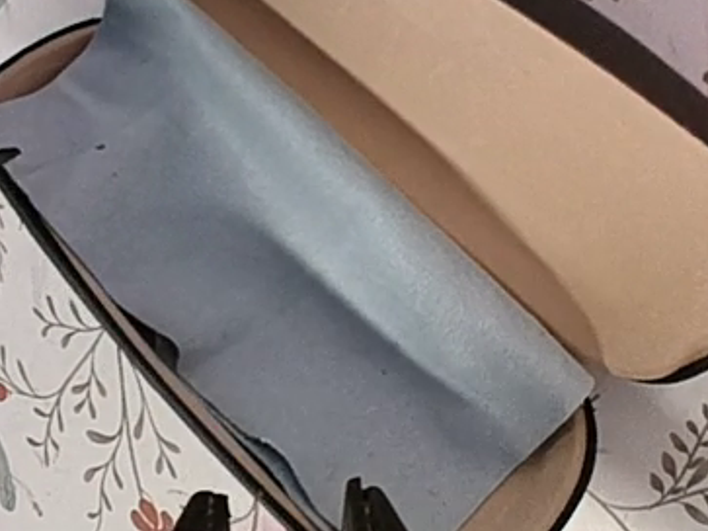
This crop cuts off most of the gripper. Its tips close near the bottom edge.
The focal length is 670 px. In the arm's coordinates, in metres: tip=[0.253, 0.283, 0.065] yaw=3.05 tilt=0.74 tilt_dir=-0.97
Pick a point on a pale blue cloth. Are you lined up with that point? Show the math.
Pale blue cloth: pixel (326, 317)
Going straight down, the gripper lands at: (345, 474)
Error right in the picture ≈ -0.010 m
Error up in the picture ≈ 0.028 m
Picture right, in the arm's axes = (cos(yaw), sin(yaw)) = (cos(3.05), sin(3.05)) = (-0.996, 0.091)
Picture up, in the arm's axes = (-sin(yaw), cos(yaw)) = (-0.091, -0.996)
Move = error right * picture right + error up * picture up = -0.010 * (-0.996, 0.091) + 0.028 * (-0.091, -0.996) = (0.007, -0.029) m
Goal = tip + move = (0.253, 0.283) + (0.007, -0.029) = (0.260, 0.254) m
Length of the move = sqrt(0.007^2 + (-0.029)^2) = 0.030 m
Lined up (within 0.02 m)? 0.030 >= 0.02, so no
